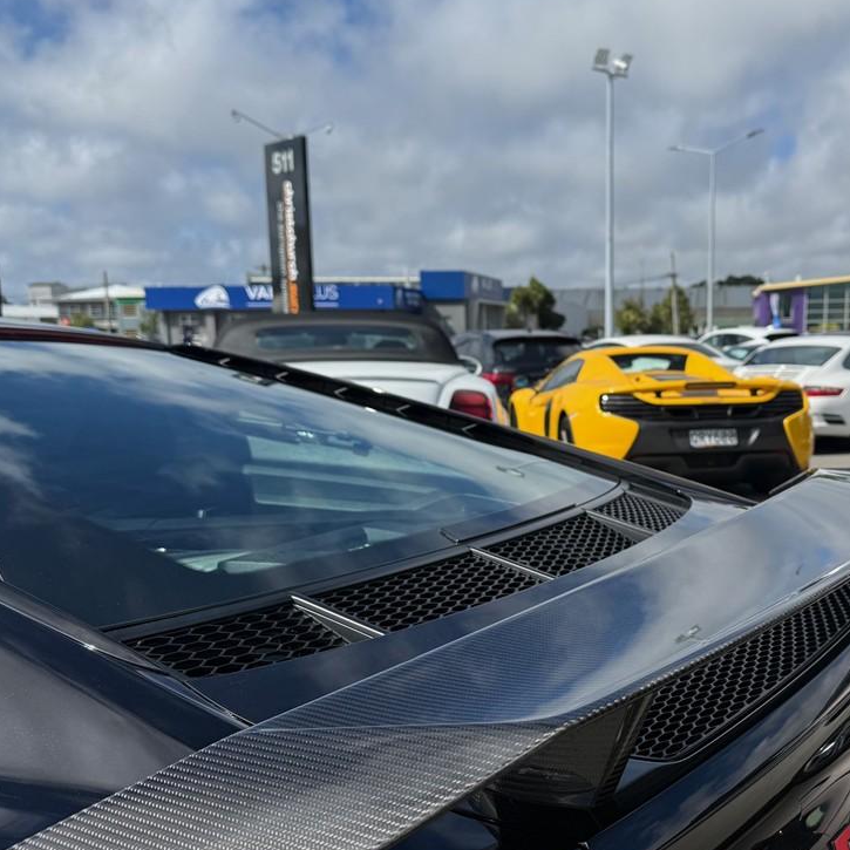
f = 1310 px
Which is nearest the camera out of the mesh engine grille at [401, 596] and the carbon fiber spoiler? carbon fiber spoiler
